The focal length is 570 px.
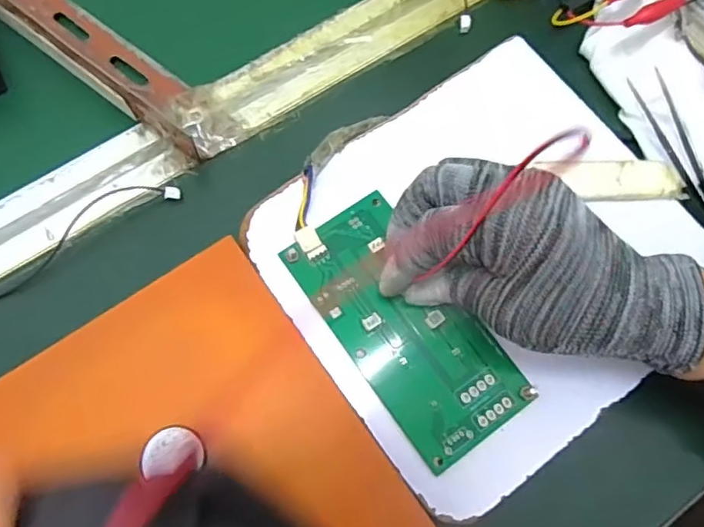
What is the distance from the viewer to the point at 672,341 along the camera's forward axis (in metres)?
0.244

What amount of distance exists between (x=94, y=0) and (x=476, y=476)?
18.18 inches

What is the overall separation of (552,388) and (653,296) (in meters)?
0.072

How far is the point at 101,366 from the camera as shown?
26.8cm

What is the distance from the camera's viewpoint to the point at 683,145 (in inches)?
13.25

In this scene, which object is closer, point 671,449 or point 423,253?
point 423,253

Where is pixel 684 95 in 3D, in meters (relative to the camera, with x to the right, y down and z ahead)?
(0.197, -0.100, 0.343)

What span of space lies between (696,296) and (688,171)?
0.117m

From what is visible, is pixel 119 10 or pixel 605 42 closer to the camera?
pixel 605 42

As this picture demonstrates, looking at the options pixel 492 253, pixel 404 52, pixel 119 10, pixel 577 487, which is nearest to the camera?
pixel 492 253

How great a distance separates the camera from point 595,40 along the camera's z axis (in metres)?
0.361

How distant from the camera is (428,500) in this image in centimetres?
26.9

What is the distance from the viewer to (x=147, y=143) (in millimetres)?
340

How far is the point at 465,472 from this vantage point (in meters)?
0.275

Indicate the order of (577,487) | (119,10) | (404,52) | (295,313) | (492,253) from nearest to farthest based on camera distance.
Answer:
1. (492,253)
2. (295,313)
3. (577,487)
4. (404,52)
5. (119,10)

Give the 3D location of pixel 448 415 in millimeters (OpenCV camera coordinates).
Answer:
(47, 74, 280)

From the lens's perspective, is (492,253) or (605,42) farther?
(605,42)

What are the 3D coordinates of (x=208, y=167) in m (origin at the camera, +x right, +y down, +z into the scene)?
(-0.084, -0.057, 0.337)

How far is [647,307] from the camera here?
243 millimetres

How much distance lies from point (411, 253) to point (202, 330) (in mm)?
112

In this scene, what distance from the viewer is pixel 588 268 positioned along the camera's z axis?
0.772ft

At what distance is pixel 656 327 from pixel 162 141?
27.7cm

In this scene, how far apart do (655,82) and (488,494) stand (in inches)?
10.14
